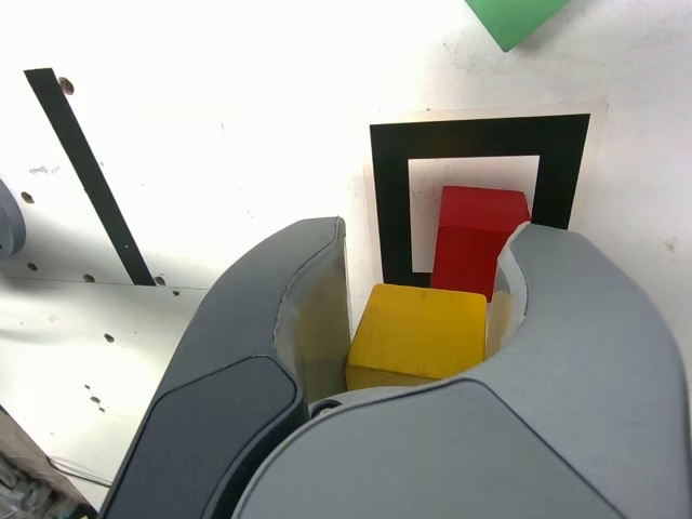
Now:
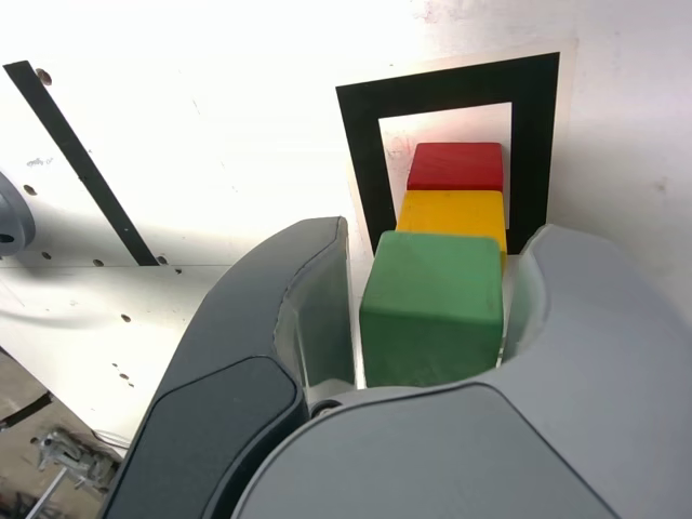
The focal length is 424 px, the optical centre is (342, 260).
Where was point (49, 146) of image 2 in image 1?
[58, 155]
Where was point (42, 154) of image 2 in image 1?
[49, 162]
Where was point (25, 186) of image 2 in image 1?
[23, 193]
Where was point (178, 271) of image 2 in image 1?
[176, 294]
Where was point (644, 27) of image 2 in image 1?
[670, 100]
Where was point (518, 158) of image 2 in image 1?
[539, 208]
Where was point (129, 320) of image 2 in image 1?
[112, 340]
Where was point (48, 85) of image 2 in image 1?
[68, 95]
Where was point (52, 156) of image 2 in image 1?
[59, 165]
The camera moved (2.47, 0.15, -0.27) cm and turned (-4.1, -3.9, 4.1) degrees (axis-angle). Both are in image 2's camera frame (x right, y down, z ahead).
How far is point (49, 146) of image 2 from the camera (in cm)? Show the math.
In image 1: (58, 155)
Lens distortion: small
With the camera's turn undone = (58, 155) rotated by (4.1, 3.9, -4.1) degrees = (86, 147)
Parallax in x = 86 - 49 = 37 px
Pixels from centre = 86 - 342 = -256 px
Depth = (focal length * move right - pixels from centre * move ahead) / parallax = (424 * 2.47 - (-256) * (-0.27)) / 37 = (1047.28 - 69.12) / 37 = 978.16 / 37 = 26.4 cm
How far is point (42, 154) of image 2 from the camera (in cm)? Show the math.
In image 1: (49, 162)
Lens distortion: small
With the camera's turn undone = (49, 162) rotated by (4.1, 3.9, -4.1) degrees = (78, 154)
Parallax in x = 78 - 42 = 36 px
Pixels from centre = 78 - 342 = -264 px
Depth = (focal length * move right - pixels from centre * move ahead) / parallax = (424 * 2.47 - (-264) * (-0.27)) / 36 = (1047.28 - 71.28) / 36 = 976 / 36 = 27.1 cm
